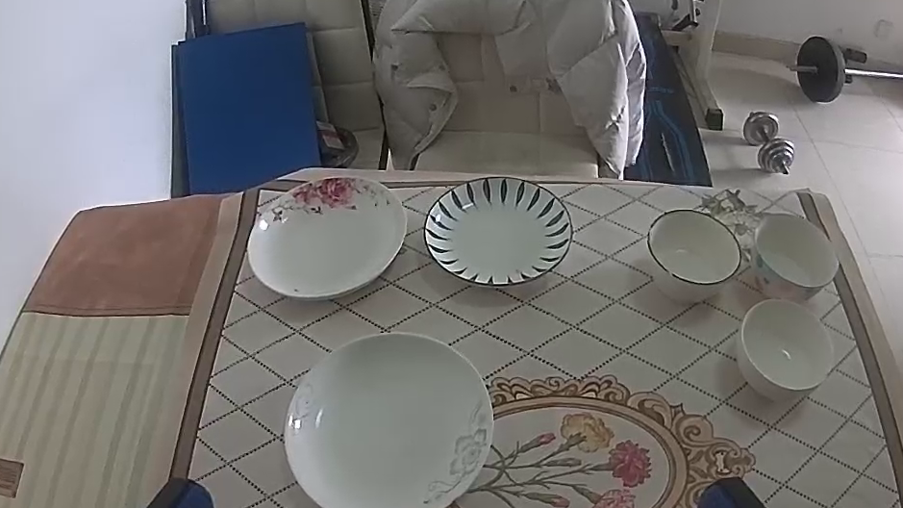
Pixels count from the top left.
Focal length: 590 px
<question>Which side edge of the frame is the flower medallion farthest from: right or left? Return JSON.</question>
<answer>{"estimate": "left"}</answer>
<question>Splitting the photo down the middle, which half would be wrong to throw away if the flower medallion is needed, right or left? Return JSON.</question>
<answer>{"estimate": "right"}</answer>
